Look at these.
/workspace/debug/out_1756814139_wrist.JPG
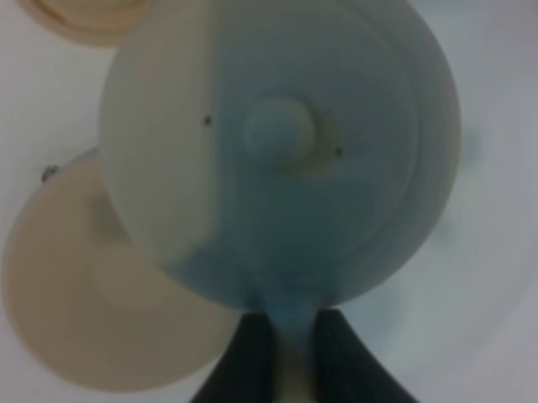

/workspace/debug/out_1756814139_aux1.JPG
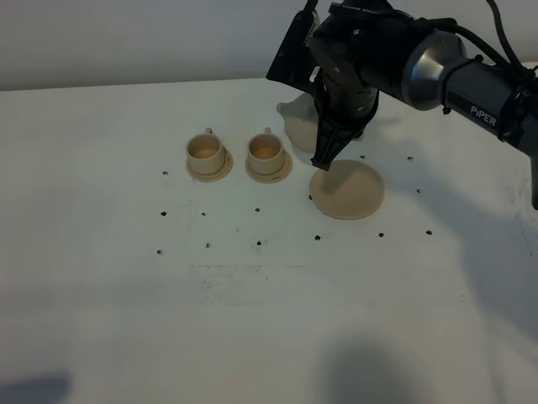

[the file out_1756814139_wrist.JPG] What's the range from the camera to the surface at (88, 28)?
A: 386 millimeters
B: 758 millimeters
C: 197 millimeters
C
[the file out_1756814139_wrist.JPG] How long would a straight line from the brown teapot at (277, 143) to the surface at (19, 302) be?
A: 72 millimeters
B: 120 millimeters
B
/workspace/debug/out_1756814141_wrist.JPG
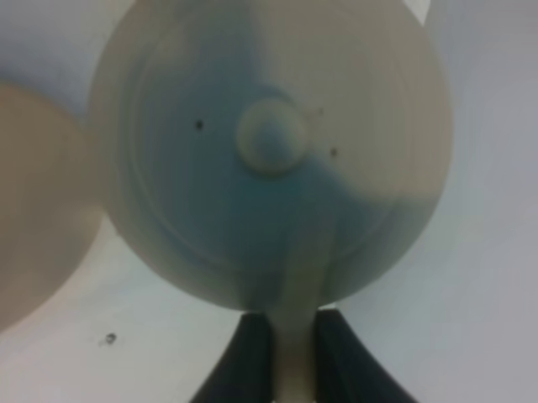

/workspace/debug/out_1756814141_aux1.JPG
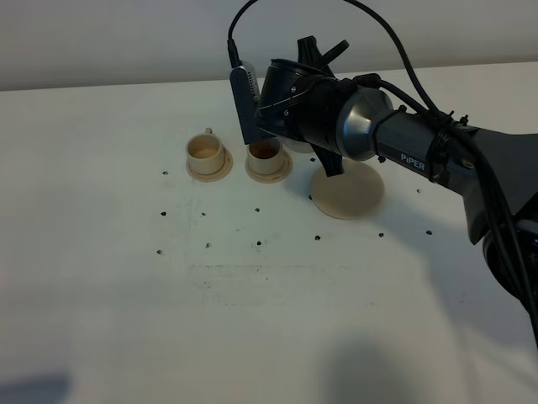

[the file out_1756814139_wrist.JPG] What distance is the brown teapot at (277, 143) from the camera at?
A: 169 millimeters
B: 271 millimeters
A
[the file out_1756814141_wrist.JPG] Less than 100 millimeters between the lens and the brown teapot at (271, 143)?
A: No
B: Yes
A
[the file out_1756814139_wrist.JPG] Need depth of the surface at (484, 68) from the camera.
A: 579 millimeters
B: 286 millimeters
B
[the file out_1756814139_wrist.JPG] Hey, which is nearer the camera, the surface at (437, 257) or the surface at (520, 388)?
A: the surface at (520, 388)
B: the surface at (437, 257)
B
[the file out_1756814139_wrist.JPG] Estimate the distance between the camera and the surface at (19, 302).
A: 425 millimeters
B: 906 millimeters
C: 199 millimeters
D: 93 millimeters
C
